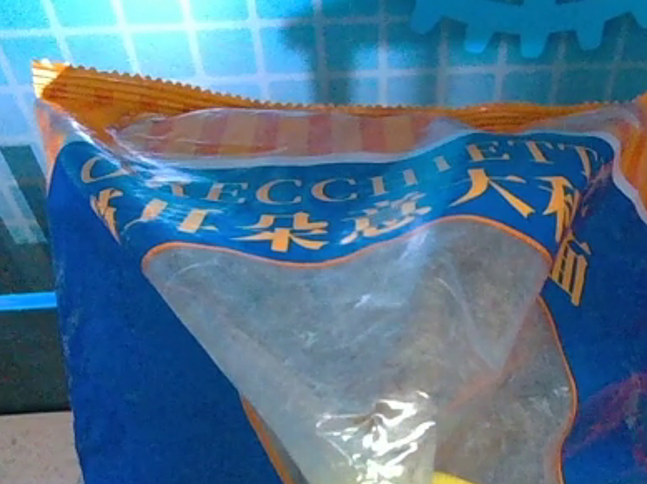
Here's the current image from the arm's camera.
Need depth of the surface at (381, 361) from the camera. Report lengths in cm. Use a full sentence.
The surface at (381, 361) lies at roughly 8.6 centimetres from the camera.
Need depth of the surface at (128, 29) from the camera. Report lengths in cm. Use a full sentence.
The surface at (128, 29) lies at roughly 39.6 centimetres from the camera.
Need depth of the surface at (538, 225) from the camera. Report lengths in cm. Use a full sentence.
The surface at (538, 225) lies at roughly 11.2 centimetres from the camera.
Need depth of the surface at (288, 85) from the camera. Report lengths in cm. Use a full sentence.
The surface at (288, 85) lies at roughly 41.7 centimetres from the camera.
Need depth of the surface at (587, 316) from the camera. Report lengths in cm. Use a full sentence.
The surface at (587, 316) lies at roughly 12.0 centimetres from the camera.
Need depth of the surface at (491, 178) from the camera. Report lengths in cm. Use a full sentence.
The surface at (491, 178) lies at roughly 12.1 centimetres from the camera.
